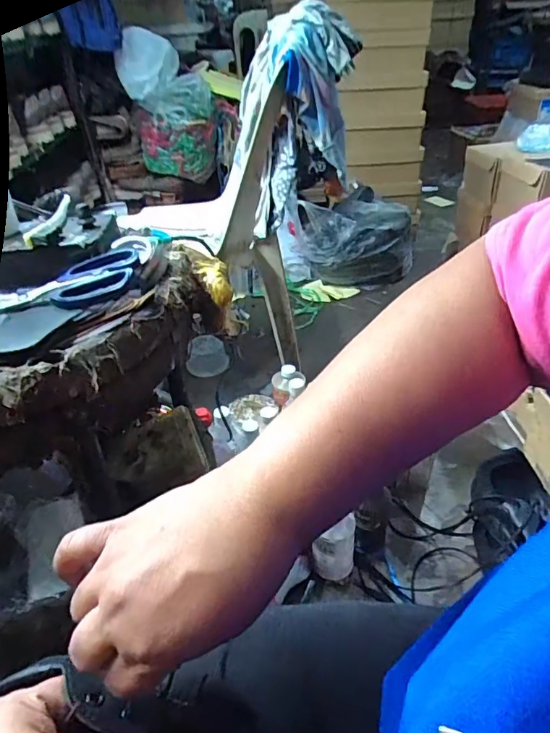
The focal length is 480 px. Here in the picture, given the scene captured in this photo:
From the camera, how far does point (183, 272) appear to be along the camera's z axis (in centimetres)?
49.9

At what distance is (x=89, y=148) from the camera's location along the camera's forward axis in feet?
5.035

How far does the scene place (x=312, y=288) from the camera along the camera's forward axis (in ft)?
5.205

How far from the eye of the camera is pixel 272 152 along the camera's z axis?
0.917m

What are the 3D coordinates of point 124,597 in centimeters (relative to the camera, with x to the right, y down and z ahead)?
(-6.7, 10.2, 21.1)

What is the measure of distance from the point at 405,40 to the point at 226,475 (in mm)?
1842

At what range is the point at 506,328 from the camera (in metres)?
0.254

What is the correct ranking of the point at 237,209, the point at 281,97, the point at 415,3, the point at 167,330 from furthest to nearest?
the point at 415,3 > the point at 237,209 > the point at 281,97 > the point at 167,330

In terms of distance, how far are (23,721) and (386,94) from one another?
6.017ft

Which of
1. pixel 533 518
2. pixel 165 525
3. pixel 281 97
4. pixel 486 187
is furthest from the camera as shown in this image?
pixel 486 187

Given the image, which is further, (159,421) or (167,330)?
(159,421)

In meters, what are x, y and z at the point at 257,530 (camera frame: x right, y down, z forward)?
(-0.008, 0.077, 0.224)

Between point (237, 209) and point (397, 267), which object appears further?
point (397, 267)

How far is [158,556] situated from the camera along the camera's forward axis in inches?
8.70

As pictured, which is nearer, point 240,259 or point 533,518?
point 533,518

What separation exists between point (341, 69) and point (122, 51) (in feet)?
3.456

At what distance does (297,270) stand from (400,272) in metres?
0.360

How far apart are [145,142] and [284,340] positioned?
0.983 metres

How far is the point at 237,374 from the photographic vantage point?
1.247 meters

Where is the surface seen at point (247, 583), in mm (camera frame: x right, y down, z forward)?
(-13, 101, 221)

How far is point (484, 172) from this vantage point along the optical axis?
1047 mm

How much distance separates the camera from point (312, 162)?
2.970 feet

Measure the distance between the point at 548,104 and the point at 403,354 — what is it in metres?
2.124
